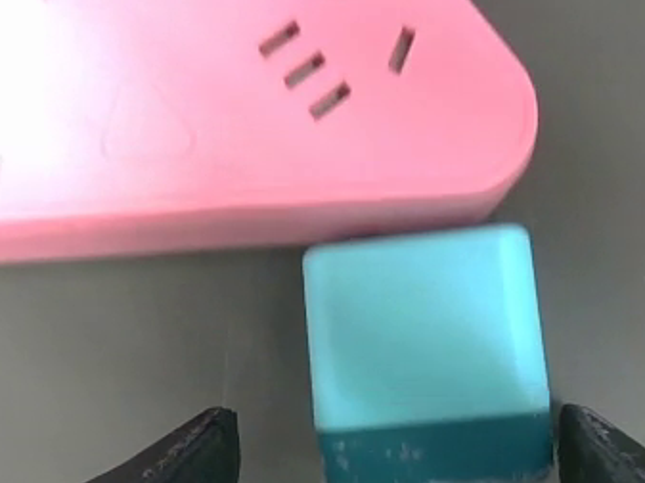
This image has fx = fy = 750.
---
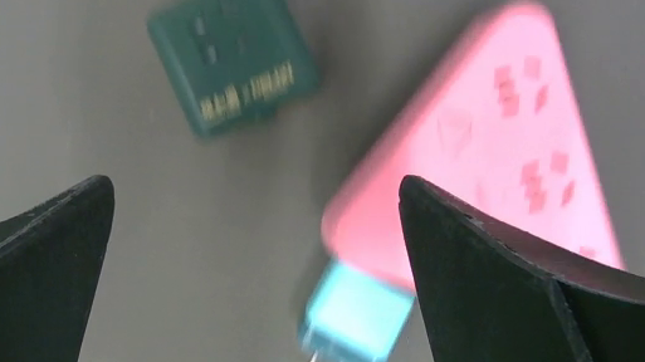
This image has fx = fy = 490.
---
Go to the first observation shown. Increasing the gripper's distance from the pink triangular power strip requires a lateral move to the right.
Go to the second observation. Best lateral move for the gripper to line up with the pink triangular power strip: right.
